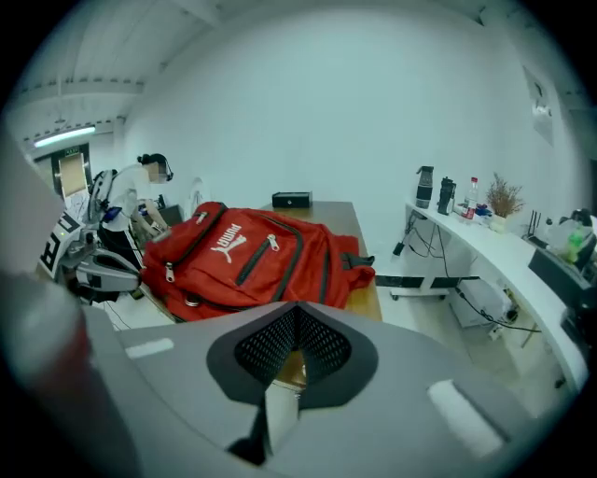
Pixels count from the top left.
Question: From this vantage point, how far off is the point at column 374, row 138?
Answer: 27.9 inches.

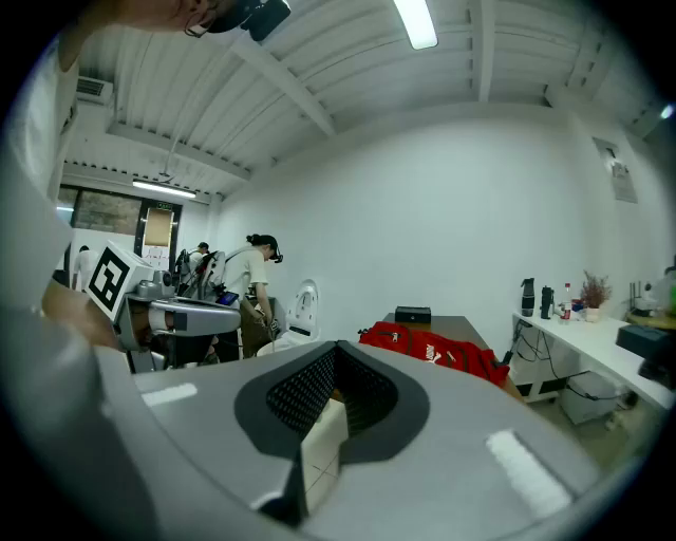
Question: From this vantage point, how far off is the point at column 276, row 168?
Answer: 84.5 inches.

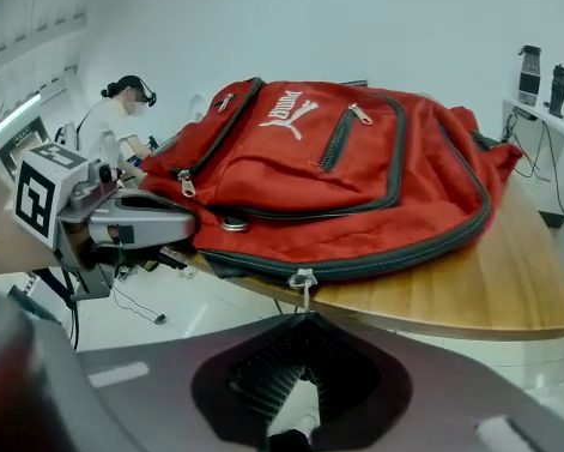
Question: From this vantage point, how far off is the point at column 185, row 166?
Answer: 7.8 inches.

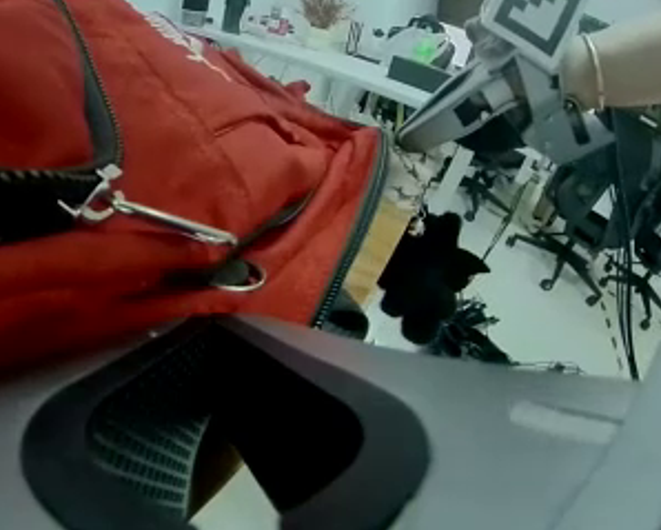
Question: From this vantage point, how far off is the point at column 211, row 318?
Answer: 4.2 inches.

